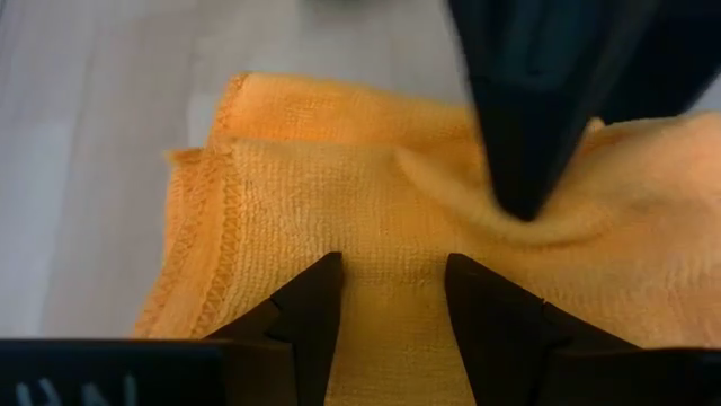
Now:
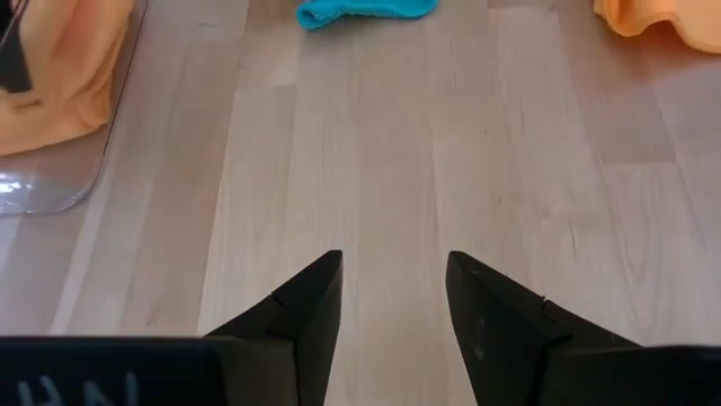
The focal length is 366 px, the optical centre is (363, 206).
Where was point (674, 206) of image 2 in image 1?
out of view
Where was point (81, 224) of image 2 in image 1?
out of view
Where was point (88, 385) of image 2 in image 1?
on the gripper
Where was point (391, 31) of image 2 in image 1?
out of view
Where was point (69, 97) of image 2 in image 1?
out of view
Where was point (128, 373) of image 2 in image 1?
on the gripper
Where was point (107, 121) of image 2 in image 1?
out of view
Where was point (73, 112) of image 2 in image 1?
out of view
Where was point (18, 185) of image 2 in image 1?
out of view
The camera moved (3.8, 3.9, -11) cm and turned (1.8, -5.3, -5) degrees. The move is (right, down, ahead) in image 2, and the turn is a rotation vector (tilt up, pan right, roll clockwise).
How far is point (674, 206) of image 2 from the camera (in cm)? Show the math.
Same point in image 1: out of view, so can't triangulate
Depth ≈ 20.3 cm
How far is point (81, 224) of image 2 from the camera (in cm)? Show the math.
Same point in image 1: out of view, so can't triangulate
Depth ≈ 24.2 cm
